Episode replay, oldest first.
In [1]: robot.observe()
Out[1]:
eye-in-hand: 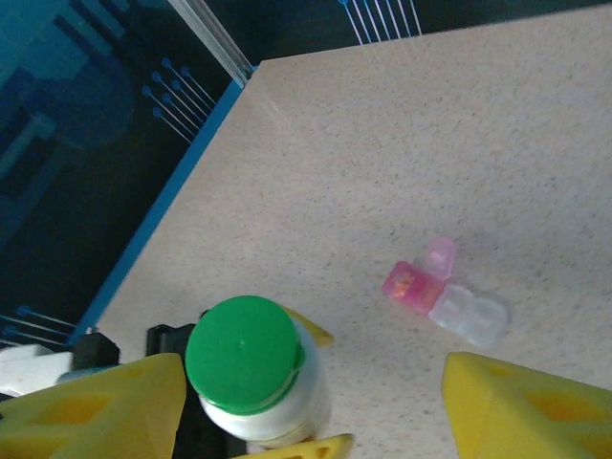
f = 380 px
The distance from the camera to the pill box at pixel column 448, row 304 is 13.5 inches.
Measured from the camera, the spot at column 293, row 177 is 22.7 inches away.
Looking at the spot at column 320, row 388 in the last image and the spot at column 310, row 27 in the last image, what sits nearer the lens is the spot at column 320, row 388 in the last image.
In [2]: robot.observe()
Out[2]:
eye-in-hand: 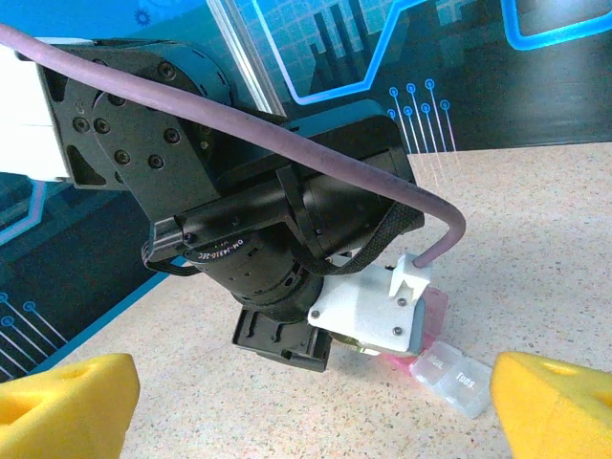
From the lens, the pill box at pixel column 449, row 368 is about 11.7 inches away.
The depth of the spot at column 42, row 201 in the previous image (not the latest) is 24.4 inches.
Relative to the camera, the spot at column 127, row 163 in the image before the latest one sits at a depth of 28.2 inches.
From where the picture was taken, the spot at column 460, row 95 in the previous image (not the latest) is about 19.3 inches away.
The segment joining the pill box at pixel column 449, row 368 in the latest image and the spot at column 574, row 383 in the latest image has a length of 9.7 inches.
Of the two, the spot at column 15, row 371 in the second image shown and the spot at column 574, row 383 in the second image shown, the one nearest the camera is the spot at column 574, row 383 in the second image shown.
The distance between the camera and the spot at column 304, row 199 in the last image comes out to 7.0 inches.
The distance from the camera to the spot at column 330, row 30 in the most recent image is 27.3 inches.
